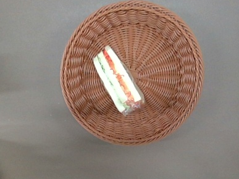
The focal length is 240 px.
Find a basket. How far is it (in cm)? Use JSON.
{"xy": [175, 52], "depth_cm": 51.3}
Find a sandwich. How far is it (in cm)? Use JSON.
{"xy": [118, 81], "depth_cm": 44.9}
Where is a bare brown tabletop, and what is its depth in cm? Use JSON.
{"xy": [101, 163], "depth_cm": 60.4}
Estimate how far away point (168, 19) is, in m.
0.454
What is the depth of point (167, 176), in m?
0.609
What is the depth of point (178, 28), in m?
0.458
